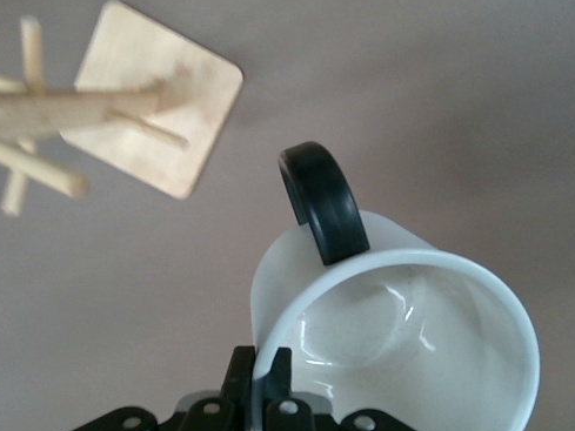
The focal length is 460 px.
Question: Is the point at column 235, row 410 more remote from the camera than the point at column 142, row 341?
Answer: No.

Question: Depth estimate for the point at column 450, row 208, please. Use cm. Just the number.
Answer: 51.7

Question: Is the point at column 219, row 287 nearer to the point the photo was taken from than the point at column 212, row 15?
Answer: No.

Question: How far away from the viewer does the point at column 113, row 276 sit in cm? Just the number.
Answer: 56.4

Question: Work out how far the point at column 410, row 206 is from the camera's viewpoint. Use cm. Just the number.
Answer: 51.9

